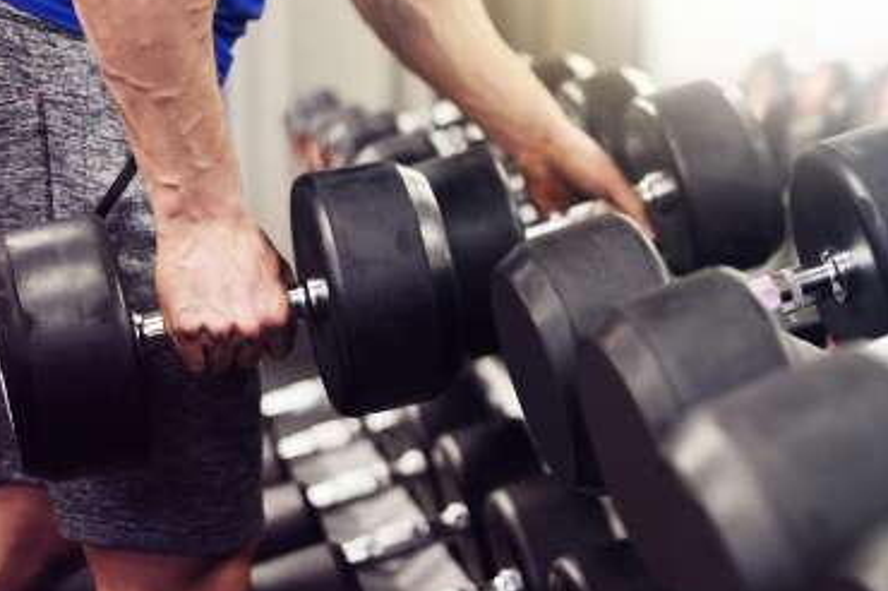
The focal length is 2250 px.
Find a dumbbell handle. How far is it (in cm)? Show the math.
Pixel: (298, 303)
Edges: (133, 327), (327, 294)
Span in the image = √((327 - 133)² + (327 - 294)²) = 197 px
Actual span ≈ 13.0 cm
Distance = focal length × actual span / span in the image = 2250 × 13.0 / 197 = 148.5 cm
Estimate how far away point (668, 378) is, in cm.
119.8
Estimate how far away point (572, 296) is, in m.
1.37
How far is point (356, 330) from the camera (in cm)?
147.2
